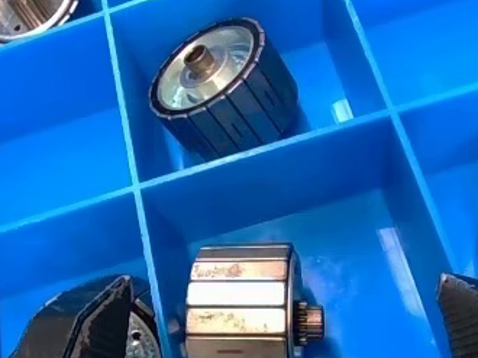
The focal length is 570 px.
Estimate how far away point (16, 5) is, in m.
0.162
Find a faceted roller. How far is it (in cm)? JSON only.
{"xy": [241, 319], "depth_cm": 10.9}
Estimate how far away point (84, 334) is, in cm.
7.9
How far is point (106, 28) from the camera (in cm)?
14.6
